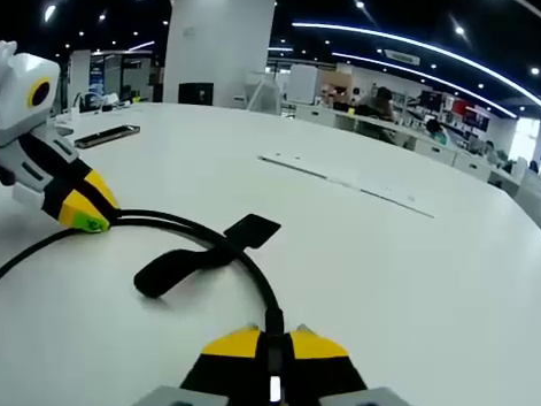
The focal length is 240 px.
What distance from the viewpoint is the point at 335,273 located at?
17.4 cm

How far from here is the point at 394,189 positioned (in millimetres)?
359

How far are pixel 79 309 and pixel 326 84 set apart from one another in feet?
10.258

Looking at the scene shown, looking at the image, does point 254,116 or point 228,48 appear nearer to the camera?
point 254,116

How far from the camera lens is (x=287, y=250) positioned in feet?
0.632

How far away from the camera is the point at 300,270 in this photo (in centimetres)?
17.2

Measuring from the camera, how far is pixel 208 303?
136mm

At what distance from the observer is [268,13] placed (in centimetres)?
260.8

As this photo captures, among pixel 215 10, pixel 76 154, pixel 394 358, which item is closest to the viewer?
pixel 394 358

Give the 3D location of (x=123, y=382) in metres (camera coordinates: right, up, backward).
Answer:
(-0.072, -0.086, -0.077)

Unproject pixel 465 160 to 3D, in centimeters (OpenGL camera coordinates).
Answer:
(170.3, 39.7, -158.5)

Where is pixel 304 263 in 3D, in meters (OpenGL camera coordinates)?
(0.026, -0.046, -0.180)

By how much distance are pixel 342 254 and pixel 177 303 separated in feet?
0.443

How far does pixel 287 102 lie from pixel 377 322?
243.8 cm

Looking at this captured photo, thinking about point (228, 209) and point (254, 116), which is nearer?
point (228, 209)

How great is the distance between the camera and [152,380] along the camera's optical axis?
8.3 centimetres

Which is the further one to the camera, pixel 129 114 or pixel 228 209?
pixel 129 114

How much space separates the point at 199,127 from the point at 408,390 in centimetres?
66.4

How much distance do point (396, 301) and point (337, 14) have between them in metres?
5.006

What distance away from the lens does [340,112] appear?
6.865 feet

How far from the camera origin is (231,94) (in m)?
2.684

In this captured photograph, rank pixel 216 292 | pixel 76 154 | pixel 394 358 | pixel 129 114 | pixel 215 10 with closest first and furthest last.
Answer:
pixel 394 358
pixel 216 292
pixel 76 154
pixel 129 114
pixel 215 10

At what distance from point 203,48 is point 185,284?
2973 millimetres
